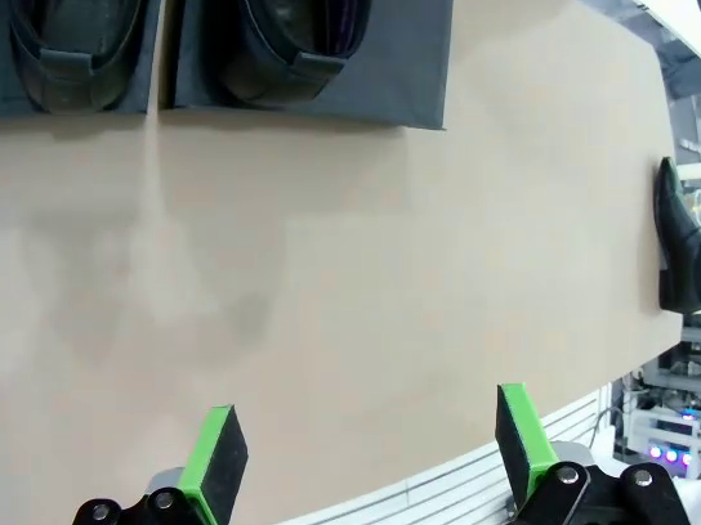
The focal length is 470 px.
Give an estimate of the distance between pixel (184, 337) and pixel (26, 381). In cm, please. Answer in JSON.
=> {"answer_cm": 12.7}
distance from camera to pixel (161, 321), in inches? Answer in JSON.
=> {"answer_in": 12.7}
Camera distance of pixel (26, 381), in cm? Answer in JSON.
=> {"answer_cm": 27.0}
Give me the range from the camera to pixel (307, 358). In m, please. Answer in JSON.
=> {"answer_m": 0.378}
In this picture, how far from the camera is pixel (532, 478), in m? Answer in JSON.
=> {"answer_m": 0.096}
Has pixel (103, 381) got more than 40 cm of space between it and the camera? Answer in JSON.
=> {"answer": false}
